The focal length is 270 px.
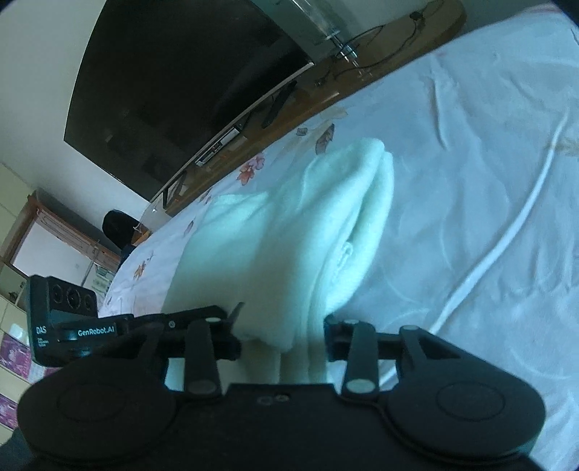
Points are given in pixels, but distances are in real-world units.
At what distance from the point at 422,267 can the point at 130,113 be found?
1.18 meters

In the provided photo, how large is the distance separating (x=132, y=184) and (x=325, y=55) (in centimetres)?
120.1

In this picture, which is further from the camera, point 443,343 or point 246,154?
point 246,154

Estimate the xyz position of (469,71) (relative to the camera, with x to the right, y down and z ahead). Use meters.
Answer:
(0.185, -0.173, 0.174)

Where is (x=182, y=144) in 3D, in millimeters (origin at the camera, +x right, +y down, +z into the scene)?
(-422, -429, 1017)

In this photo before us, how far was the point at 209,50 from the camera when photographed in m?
0.65

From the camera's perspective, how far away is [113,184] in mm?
1839

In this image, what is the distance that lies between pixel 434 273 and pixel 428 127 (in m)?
0.13

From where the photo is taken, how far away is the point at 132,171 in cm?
122.1

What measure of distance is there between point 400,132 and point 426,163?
5.5 cm

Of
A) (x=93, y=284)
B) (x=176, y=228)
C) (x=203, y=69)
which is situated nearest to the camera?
(x=176, y=228)

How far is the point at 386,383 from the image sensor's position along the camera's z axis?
114 millimetres

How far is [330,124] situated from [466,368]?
0.31 meters

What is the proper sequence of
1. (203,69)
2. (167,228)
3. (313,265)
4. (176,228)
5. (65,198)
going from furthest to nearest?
1. (65,198)
2. (203,69)
3. (167,228)
4. (176,228)
5. (313,265)

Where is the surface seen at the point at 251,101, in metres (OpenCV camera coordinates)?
(-0.104, -0.483, 0.804)

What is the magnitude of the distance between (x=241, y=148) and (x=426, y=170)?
0.82 metres

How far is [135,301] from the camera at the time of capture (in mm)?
507

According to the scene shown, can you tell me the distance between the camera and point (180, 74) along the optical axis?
0.73 meters

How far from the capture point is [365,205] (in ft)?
0.52

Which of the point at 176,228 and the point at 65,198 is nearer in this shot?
the point at 176,228

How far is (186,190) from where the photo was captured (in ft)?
3.88

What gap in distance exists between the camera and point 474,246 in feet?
0.39

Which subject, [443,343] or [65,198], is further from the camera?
[65,198]
